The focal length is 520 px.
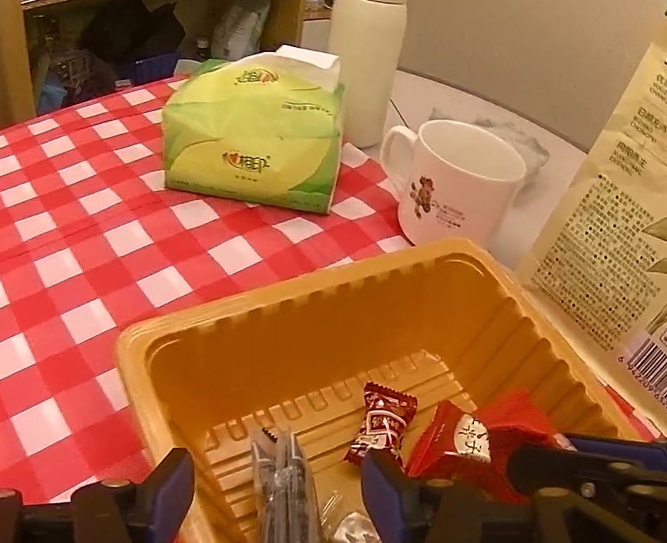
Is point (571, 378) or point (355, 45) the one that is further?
point (355, 45)

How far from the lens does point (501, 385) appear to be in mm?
287

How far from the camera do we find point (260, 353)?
251 millimetres

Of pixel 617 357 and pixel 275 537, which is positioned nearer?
pixel 275 537

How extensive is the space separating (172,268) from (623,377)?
0.329m

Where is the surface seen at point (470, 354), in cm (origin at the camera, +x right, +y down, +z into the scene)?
(8.3, 4.8, 30.6)

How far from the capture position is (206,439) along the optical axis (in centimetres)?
25.1

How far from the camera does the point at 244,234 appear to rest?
0.377m

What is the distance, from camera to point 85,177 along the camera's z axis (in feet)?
1.332

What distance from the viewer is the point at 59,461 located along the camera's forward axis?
22.8 centimetres

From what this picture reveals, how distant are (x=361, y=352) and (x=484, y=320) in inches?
2.94

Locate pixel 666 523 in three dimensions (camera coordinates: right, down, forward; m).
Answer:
(0.090, 0.062, 0.105)

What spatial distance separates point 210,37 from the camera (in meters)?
1.235

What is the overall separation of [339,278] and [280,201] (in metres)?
0.151

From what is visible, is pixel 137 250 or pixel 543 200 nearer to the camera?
pixel 137 250

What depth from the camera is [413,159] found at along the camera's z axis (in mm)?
369

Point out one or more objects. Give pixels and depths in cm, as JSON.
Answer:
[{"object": "tissue pack", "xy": [254, 134], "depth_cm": 36.5}, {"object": "thermos", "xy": [367, 46], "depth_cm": 43.7}, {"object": "white mug", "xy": [454, 183], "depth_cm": 34.5}]

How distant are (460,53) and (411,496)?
1223mm
